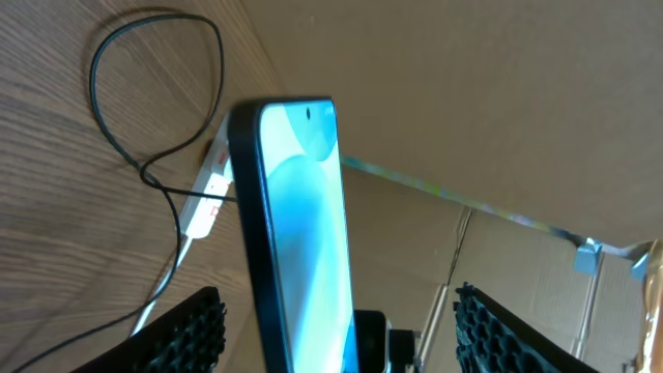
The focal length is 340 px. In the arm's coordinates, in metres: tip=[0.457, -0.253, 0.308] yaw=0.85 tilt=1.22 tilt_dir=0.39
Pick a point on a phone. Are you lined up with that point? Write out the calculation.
Phone: pixel (282, 130)
Where the gripper would land if it went straight down: (307, 297)
Gap right in the picture ≈ 0.021 m, after correcting for the viewing angle (in raw pixels, the point is left of the landing spot)
Gap up in the picture ≈ 0.041 m
Picture right, in the arm's axes = (cos(yaw), sin(yaw)) = (cos(0.85), sin(0.85)) = (0.660, 0.751)
Picture up, in the arm's axes = (-sin(yaw), cos(yaw)) = (-0.751, 0.660)
Move = gap right · picture right + gap up · picture up = 0.021 · (0.660, 0.751) + 0.041 · (-0.751, 0.660) = (-0.017, 0.043) m
New position = tip + move = (0.457, -0.253) + (-0.017, 0.043) = (0.440, -0.210) m
Distance to move = √((-0.017)² + 0.043²) = 0.046 m
Lined up (within 0.02 m)? 0.046 ≥ 0.02, so no
